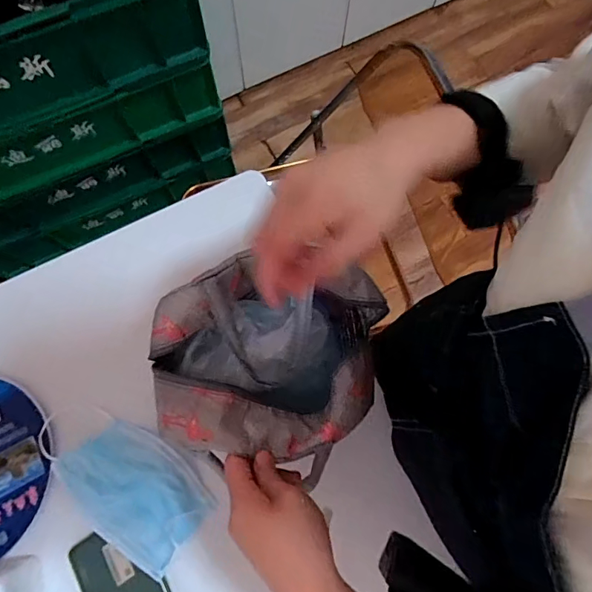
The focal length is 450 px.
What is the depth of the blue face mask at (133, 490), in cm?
49.6
